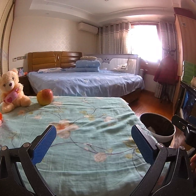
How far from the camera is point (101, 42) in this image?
306.2 centimetres

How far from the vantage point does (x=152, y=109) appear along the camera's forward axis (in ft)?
4.948

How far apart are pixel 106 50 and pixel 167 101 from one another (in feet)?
8.334

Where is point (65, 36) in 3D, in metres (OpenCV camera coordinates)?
(-0.975, -1.930, 2.326)

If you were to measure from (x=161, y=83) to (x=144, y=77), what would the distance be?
64.8cm

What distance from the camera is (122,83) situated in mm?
1110

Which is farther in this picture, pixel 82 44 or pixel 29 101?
pixel 82 44

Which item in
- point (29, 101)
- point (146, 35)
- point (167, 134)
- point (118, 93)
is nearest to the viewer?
point (167, 134)

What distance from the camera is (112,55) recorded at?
2165 millimetres

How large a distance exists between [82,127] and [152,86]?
8.671 feet

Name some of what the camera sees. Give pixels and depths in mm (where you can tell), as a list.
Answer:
- dark cabinet (195, 98)
- apple (45, 97): 396 mm
- teal floral cloth (82, 120): 329 mm
- teddy bear (12, 90)
- blue sheet (85, 81): 775 mm
- black-lined bin (157, 126): 423 mm

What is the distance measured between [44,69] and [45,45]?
29.25 inches

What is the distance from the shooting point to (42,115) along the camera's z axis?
1.100ft

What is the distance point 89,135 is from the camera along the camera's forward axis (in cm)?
26.3

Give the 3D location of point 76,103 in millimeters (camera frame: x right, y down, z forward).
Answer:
(-109, 26, 472)

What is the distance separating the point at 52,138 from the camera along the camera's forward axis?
0.095 m

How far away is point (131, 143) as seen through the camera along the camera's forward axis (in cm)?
23.1

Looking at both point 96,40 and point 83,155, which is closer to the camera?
point 83,155
